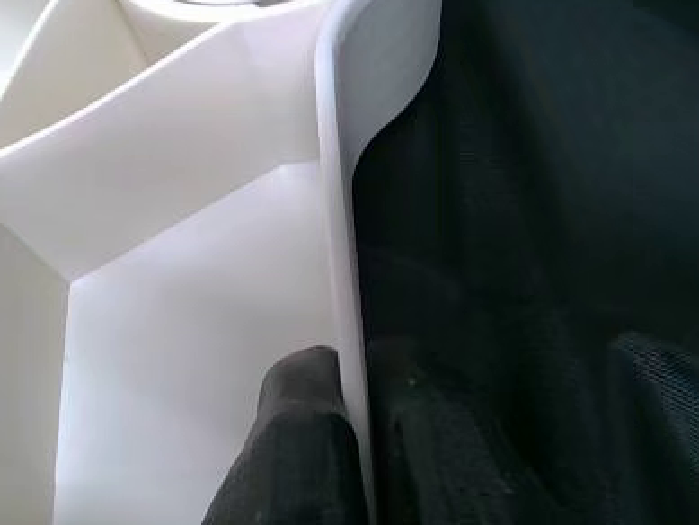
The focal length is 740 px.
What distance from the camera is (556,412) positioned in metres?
0.113

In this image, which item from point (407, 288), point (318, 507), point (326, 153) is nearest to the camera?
point (318, 507)

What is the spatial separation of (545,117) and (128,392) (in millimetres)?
93

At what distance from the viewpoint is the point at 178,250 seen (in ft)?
0.481

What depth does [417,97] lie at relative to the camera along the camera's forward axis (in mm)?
149

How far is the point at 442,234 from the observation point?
0.438 ft

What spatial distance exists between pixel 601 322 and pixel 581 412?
0.052 ft

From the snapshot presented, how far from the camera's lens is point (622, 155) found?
13.4cm

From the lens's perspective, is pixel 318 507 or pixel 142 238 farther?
pixel 142 238

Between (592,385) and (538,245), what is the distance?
0.027 metres

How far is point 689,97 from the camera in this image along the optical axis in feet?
0.453

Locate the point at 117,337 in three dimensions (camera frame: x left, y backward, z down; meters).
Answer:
(0.046, -0.140, 0.015)

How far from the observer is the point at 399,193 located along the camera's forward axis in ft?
0.456

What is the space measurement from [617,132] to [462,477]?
93mm

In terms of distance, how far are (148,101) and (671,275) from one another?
0.091m

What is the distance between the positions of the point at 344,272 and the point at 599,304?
53 mm

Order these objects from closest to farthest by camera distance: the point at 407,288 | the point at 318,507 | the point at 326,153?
the point at 318,507
the point at 326,153
the point at 407,288

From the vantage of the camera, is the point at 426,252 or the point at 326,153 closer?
the point at 326,153

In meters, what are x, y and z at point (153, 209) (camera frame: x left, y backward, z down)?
(0.039, -0.144, -0.010)

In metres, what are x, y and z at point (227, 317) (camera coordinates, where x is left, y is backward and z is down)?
(0.023, -0.136, 0.010)

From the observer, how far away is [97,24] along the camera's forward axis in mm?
148

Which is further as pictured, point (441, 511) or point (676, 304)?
point (676, 304)

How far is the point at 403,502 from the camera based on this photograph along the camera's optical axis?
0.208 ft
